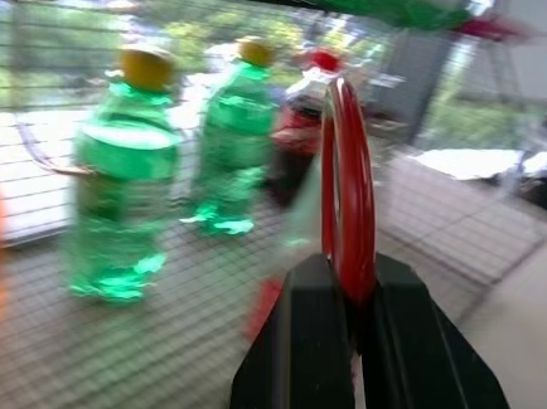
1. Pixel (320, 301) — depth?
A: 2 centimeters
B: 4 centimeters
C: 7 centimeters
C: 7 centimeters
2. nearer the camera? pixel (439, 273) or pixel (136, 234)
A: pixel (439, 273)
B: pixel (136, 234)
B: pixel (136, 234)
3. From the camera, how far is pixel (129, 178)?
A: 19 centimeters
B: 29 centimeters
B: 29 centimeters
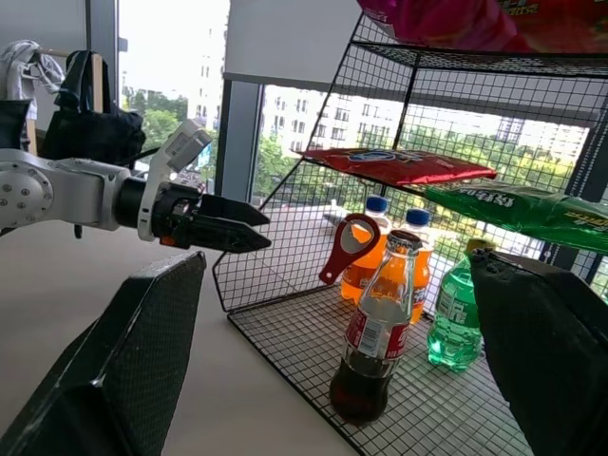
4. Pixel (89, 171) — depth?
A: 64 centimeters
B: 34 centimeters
B: 34 centimeters
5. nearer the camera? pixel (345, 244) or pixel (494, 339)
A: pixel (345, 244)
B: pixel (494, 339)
B: pixel (494, 339)
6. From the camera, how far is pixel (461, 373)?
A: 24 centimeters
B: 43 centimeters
B: 43 centimeters
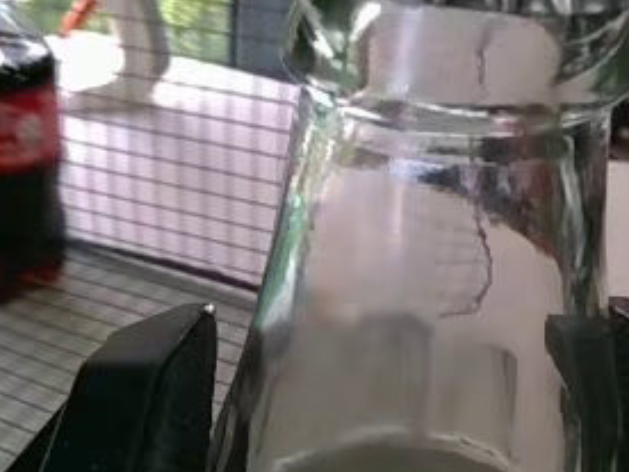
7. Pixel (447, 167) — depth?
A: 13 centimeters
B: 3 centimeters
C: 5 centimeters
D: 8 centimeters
D: 8 centimeters
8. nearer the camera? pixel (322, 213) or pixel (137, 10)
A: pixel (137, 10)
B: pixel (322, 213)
B: pixel (322, 213)
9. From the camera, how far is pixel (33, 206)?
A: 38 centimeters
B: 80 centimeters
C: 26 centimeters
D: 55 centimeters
A: 38 centimeters
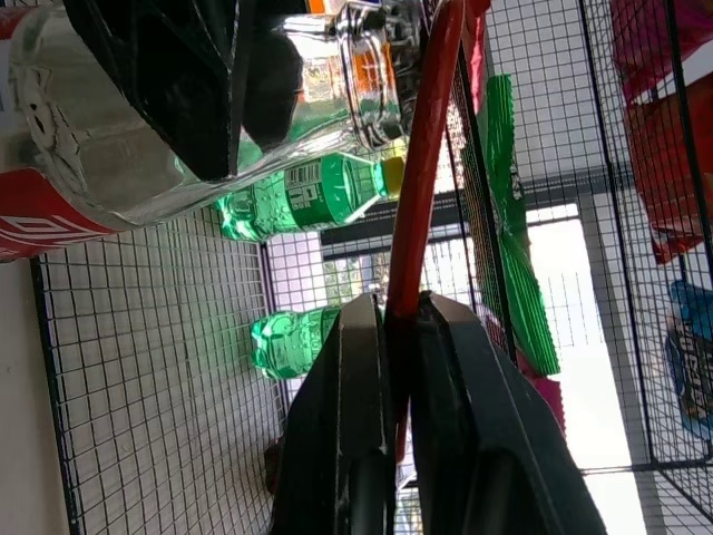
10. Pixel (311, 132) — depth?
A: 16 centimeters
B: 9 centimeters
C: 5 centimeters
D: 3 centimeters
B: 9 centimeters
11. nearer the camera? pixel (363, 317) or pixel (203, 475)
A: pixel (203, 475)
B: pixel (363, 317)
B: pixel (363, 317)
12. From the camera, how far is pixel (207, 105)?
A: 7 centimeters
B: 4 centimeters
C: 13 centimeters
A: 7 centimeters
